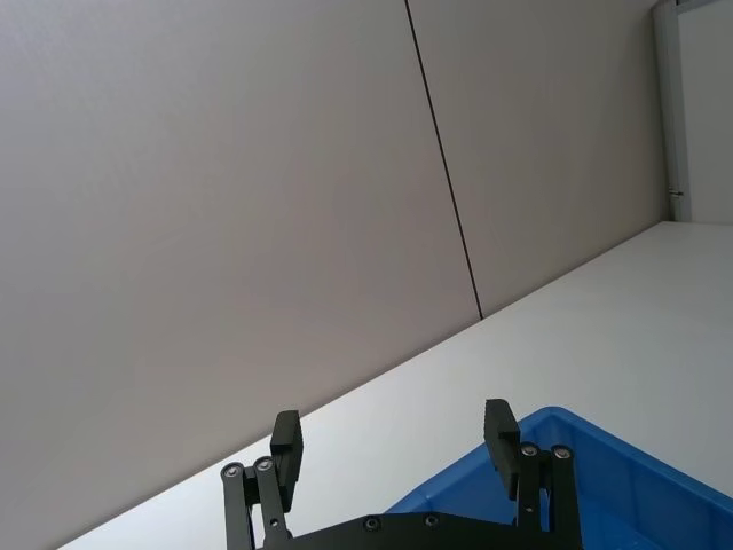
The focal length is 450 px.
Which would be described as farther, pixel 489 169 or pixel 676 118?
pixel 676 118

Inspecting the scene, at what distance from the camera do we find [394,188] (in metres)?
0.573

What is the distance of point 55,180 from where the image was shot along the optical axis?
0.414 metres

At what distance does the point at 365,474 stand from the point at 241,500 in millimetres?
312

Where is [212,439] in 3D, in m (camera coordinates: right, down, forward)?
(-0.179, 0.197, 0.516)

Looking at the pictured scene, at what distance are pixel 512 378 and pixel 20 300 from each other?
1.655 ft

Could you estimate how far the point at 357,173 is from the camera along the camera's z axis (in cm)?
54.7

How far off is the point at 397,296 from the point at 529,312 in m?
0.197

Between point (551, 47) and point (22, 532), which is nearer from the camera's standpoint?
point (22, 532)

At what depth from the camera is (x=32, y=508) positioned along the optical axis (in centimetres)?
44.4

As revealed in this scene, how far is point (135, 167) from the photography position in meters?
0.441

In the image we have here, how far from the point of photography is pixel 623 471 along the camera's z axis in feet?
0.968

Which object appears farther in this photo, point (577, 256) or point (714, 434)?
point (577, 256)

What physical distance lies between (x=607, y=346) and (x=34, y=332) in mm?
598

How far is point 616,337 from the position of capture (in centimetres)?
52.6

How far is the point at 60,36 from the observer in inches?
15.74

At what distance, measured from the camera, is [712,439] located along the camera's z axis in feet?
1.184

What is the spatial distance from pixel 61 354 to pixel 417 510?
36.8 centimetres

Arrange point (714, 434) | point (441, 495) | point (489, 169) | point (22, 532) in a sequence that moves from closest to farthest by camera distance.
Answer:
point (441, 495) → point (714, 434) → point (22, 532) → point (489, 169)

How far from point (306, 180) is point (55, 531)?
1.471 ft

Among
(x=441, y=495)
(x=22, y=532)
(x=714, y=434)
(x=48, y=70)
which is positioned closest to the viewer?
(x=441, y=495)

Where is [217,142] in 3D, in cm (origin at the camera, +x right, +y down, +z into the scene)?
(-15.9, -13.2, 47.2)

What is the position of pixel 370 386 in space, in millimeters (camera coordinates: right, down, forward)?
(2, 151, 578)
